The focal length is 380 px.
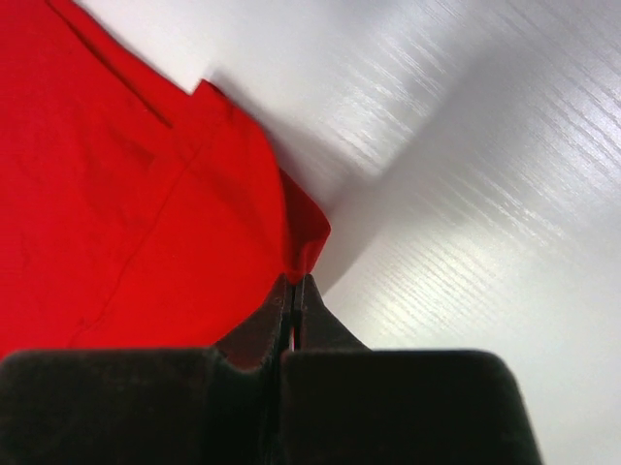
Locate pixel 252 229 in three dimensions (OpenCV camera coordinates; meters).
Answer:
(-0.028, -0.002, 0.174)

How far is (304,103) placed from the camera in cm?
16.1

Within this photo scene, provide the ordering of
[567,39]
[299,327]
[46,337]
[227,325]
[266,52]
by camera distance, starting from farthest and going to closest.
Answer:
1. [46,337]
2. [227,325]
3. [266,52]
4. [567,39]
5. [299,327]

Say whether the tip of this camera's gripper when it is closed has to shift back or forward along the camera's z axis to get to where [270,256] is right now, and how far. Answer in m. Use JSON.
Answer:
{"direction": "forward", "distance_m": 0.026}

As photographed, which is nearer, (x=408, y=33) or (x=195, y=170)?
(x=408, y=33)

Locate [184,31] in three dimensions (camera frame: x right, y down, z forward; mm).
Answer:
(-57, -90, 166)

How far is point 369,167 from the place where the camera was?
16.3 centimetres

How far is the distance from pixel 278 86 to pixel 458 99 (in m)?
0.073

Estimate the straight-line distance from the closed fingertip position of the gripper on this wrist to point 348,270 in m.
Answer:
0.044

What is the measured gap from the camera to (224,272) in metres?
0.187

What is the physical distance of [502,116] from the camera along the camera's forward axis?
139mm

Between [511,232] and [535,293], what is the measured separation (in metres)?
0.030

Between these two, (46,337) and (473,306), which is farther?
(46,337)

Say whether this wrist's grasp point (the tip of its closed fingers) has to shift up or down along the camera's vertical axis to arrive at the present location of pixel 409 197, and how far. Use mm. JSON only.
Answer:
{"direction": "up", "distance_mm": 36}

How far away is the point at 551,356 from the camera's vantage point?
0.169 metres

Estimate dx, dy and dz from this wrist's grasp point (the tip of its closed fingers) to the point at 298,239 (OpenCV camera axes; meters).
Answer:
(0.000, -0.017, 0.018)

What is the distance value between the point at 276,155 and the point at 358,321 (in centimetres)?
9.2

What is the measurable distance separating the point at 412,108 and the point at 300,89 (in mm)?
47

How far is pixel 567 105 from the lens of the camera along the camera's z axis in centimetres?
13.1

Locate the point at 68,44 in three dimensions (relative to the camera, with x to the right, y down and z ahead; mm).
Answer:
(-117, -91, 180)

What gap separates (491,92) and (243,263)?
0.127m

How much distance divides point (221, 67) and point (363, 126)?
2.69 inches

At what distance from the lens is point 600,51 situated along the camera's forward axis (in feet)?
0.403

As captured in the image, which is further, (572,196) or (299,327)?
(572,196)

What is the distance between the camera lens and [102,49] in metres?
0.177

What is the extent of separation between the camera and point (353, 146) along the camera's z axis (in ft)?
0.531

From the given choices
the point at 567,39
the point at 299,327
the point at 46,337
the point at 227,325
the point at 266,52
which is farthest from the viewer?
the point at 46,337
